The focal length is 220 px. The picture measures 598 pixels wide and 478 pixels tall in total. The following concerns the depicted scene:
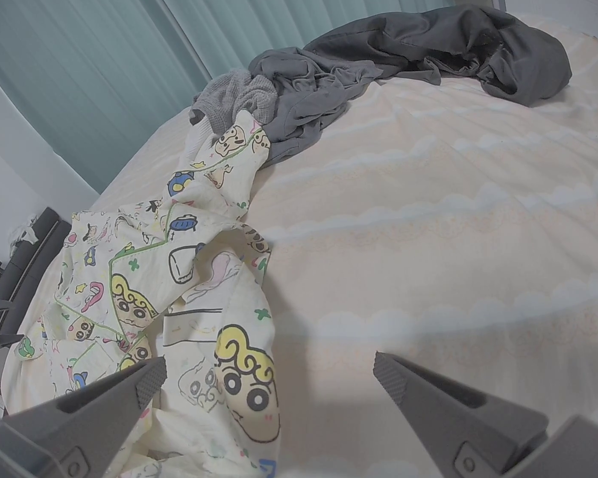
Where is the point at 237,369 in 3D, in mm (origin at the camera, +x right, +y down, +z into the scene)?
(-23, 53, 78)

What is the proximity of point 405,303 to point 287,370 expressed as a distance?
74 millimetres

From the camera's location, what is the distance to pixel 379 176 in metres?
0.183

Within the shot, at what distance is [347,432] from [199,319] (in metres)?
0.091

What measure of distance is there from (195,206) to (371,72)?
33.5 cm

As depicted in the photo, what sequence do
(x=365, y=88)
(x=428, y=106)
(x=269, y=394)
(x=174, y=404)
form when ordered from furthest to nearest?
(x=365, y=88) > (x=428, y=106) > (x=174, y=404) > (x=269, y=394)

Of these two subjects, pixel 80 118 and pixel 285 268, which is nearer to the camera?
pixel 285 268

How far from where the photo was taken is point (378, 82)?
1.046ft

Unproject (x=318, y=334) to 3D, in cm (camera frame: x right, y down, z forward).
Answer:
(1.2, 5.3, 11.9)

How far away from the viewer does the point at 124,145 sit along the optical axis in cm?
138.4

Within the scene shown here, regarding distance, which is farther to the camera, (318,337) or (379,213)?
(379,213)

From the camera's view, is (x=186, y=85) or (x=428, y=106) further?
(x=186, y=85)

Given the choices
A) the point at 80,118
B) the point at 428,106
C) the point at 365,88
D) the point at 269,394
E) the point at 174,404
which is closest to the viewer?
the point at 269,394

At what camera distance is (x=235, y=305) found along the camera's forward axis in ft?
0.318

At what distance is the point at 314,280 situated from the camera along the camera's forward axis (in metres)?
0.142

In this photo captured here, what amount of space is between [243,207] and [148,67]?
156.2 cm

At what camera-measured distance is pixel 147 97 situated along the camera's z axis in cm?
112.6

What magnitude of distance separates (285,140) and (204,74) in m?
1.325

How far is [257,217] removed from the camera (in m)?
0.202

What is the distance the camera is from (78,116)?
42.55 inches

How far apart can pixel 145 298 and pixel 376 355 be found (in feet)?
0.465

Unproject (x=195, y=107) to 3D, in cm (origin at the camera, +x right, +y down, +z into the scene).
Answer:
(-14.6, -19.9, 27.8)

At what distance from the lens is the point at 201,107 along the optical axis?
270mm
